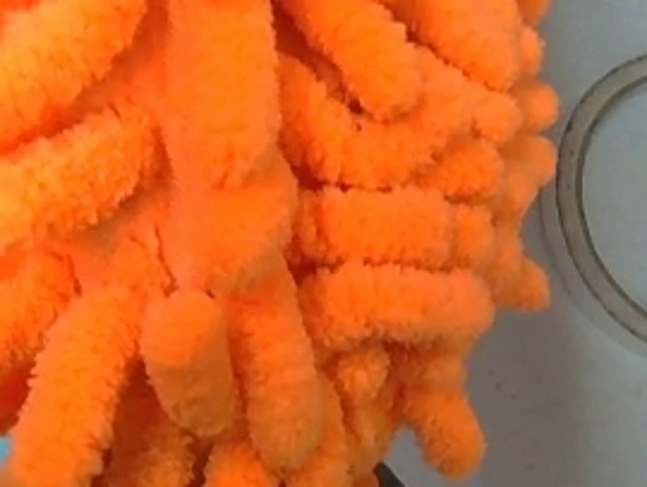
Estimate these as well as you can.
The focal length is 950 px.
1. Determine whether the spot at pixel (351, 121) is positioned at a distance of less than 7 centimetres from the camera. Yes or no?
no
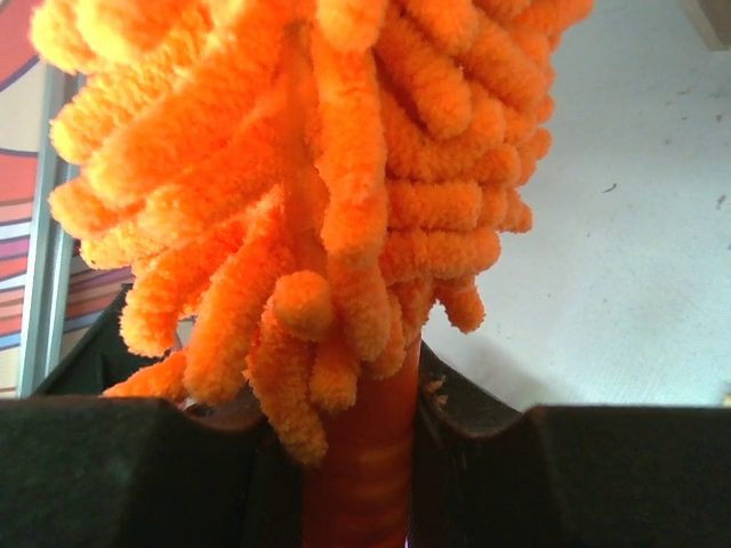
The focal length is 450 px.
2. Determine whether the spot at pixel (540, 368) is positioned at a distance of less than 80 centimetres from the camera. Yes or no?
yes
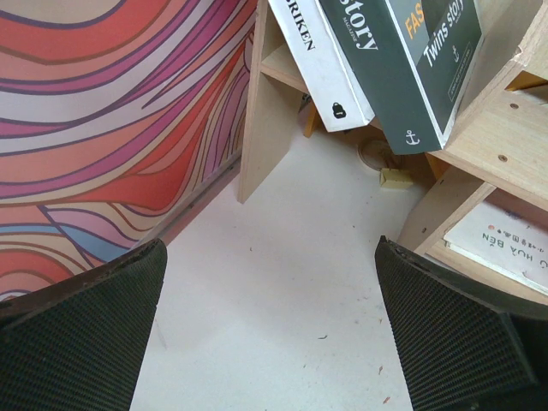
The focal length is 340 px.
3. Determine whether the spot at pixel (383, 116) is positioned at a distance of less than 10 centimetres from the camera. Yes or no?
no
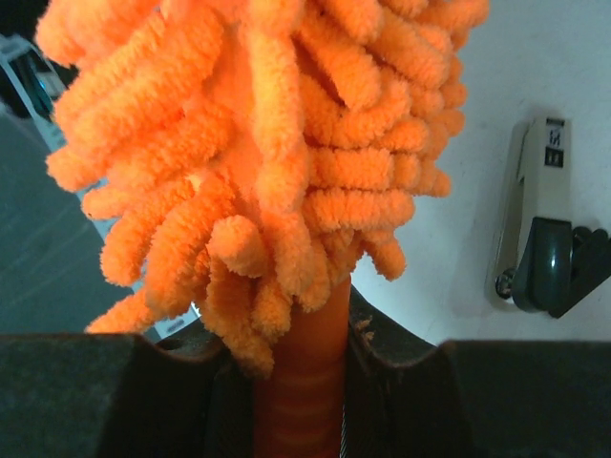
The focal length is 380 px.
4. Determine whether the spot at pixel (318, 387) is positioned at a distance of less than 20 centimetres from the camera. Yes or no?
yes
